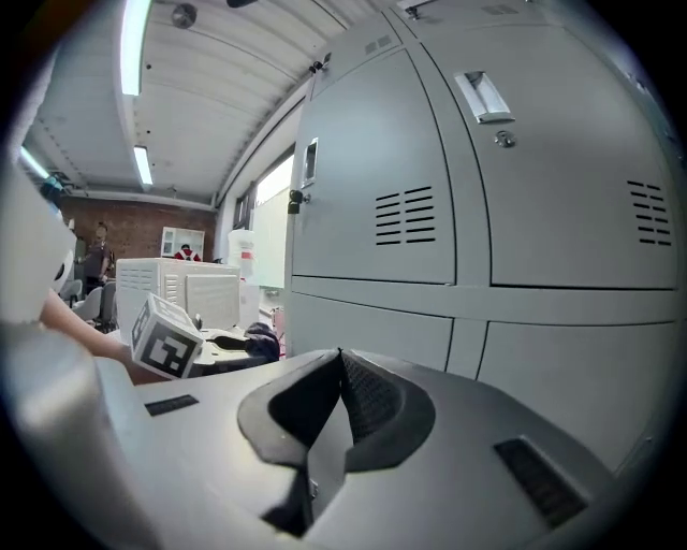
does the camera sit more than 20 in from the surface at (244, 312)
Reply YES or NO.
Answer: YES
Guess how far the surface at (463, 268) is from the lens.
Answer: 129 mm
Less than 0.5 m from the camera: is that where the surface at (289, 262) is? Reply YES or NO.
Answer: YES
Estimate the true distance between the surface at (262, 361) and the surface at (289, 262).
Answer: 183 mm
